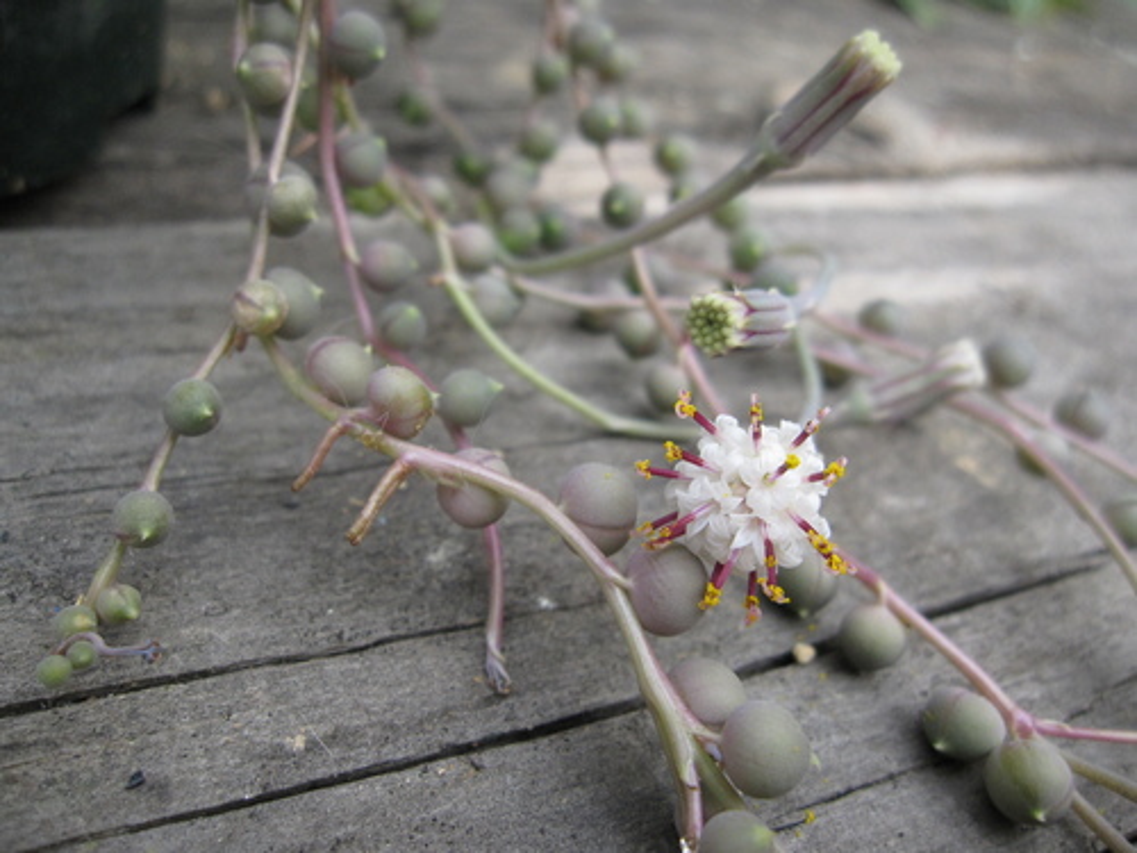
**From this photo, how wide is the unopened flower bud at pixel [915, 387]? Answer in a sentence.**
A gripper closing on the unopened flower bud at pixel [915, 387] needs an opening of about 0.4 centimetres.

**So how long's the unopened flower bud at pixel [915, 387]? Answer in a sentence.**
The physical length of the unopened flower bud at pixel [915, 387] comes to roughly 1.5 centimetres.

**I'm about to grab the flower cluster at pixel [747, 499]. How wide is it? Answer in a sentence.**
The span of the flower cluster at pixel [747, 499] from edge to edge is 1.4 centimetres.

